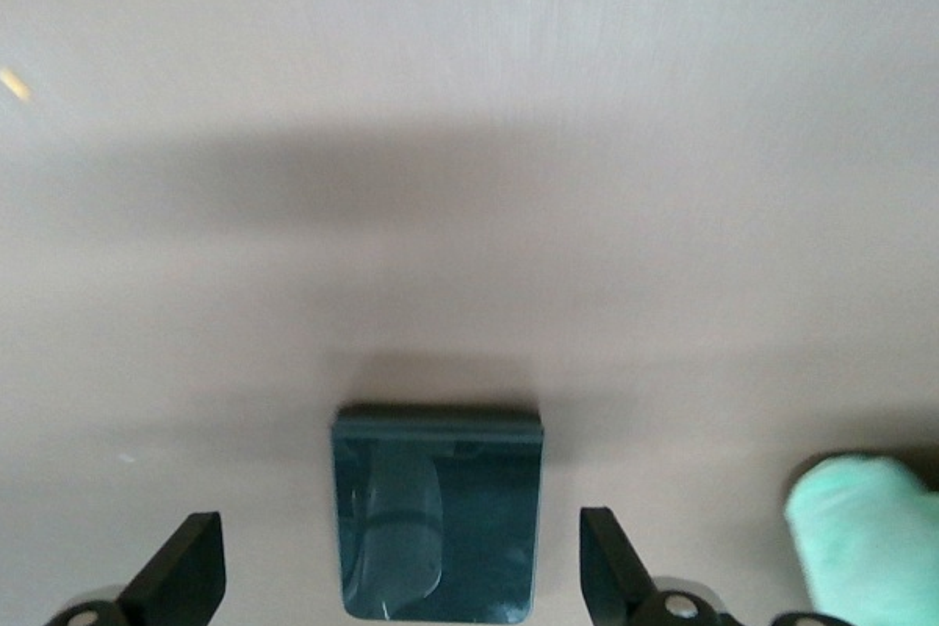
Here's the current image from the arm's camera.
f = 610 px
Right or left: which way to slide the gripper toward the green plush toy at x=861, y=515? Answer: Right
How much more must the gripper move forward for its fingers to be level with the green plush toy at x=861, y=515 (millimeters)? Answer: 19 millimeters
